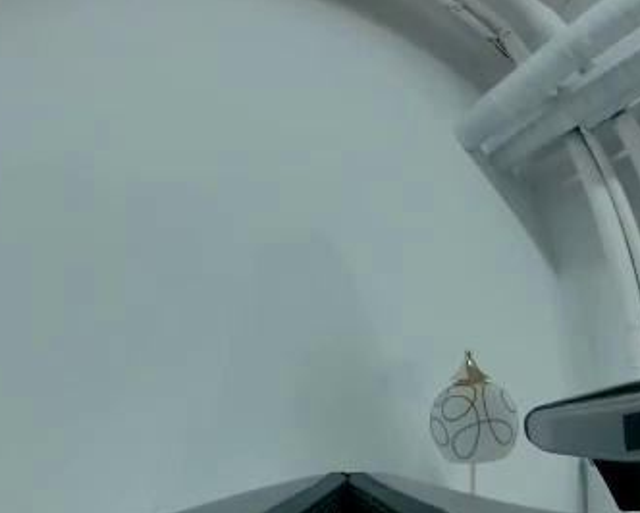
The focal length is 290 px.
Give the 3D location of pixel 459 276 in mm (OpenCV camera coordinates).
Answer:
(378, 43, 743)

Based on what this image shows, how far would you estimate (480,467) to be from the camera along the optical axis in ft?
1.690

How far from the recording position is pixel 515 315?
2.592 ft

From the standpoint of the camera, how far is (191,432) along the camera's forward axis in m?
0.374

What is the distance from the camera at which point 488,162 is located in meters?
1.095

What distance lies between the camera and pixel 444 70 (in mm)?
1318

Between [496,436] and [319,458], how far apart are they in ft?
0.979

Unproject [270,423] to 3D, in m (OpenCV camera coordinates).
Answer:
(-0.086, 0.270, 0.423)

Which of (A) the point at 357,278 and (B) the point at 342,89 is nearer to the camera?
(A) the point at 357,278

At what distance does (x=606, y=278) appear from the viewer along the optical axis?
852mm

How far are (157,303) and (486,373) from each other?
0.766 metres

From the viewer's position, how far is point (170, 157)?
566 mm

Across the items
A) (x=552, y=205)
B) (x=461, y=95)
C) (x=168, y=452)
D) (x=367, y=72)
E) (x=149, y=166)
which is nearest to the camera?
(x=168, y=452)

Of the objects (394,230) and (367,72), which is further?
(367,72)

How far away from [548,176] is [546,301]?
25.39 inches

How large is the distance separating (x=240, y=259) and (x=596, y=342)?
49.87 inches

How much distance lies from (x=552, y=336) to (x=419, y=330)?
67.1cm

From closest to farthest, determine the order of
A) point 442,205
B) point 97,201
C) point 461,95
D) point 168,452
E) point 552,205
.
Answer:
point 168,452 < point 97,201 < point 442,205 < point 552,205 < point 461,95

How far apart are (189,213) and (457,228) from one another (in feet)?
2.302

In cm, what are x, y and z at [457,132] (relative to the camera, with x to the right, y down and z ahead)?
(51.1, -49.8, 105.9)

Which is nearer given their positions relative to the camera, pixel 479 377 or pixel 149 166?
pixel 479 377

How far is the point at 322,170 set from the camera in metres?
0.698

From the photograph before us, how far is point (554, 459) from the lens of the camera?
623 millimetres
